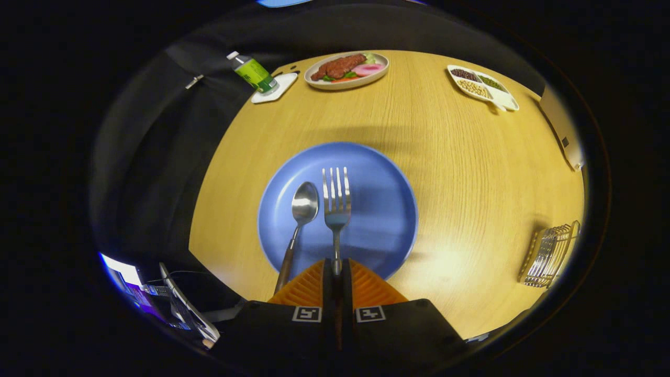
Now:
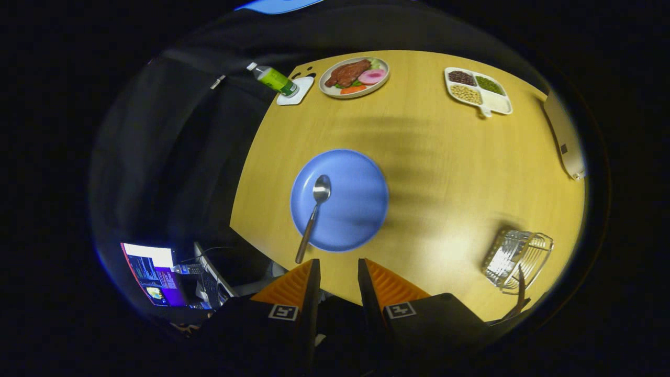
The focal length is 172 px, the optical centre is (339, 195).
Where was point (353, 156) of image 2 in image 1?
[351, 150]
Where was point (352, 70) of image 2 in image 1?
[345, 62]
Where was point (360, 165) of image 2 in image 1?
[362, 161]
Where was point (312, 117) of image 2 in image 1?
[292, 111]
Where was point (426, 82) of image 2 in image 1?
[430, 77]
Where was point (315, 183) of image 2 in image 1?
[295, 193]
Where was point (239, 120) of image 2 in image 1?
[209, 126]
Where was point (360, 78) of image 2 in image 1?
[354, 70]
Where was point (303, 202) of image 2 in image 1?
[278, 221]
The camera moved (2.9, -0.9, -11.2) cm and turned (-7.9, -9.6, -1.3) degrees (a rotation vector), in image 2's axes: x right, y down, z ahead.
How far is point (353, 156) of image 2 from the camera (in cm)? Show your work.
Same point in image 1: (351, 150)
Lens distortion: too large to triangulate
Depth ≈ 31.3 cm
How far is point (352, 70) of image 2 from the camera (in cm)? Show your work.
Same point in image 1: (345, 62)
Lens distortion: too large to triangulate
Depth ≈ 34.3 cm
